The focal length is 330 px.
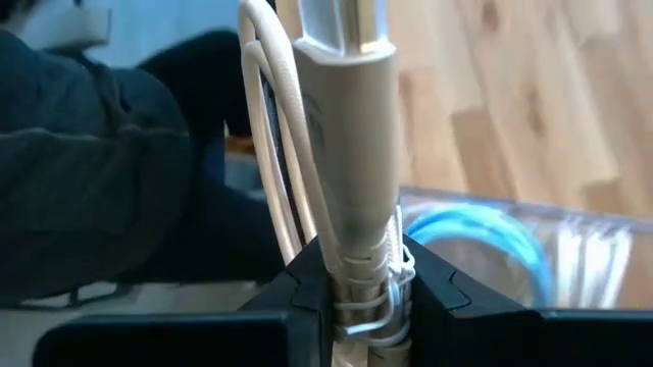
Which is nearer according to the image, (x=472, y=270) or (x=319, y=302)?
(x=319, y=302)

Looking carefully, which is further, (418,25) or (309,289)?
(418,25)

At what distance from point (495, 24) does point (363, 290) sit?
39.8cm

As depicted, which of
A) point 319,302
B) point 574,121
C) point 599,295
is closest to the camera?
point 319,302

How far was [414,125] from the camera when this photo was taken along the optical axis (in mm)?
377

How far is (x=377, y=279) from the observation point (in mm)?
73

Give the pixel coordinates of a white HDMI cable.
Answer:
[347,133]

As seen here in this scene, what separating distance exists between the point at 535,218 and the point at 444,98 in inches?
6.23

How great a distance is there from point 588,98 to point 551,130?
47 mm

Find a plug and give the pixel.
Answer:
[347, 153]

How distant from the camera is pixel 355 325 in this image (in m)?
0.077

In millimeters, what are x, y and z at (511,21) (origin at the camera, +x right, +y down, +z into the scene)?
(199, -181, 363)

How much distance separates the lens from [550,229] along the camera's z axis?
318 mm

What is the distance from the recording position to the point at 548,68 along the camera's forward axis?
34.3cm

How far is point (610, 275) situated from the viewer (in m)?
0.297

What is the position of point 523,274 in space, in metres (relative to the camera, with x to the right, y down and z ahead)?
(0.184, 0.087, 0.314)

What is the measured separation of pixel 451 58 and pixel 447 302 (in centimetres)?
37.5

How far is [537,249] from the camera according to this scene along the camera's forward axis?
1.044 feet

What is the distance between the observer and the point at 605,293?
29.6 cm
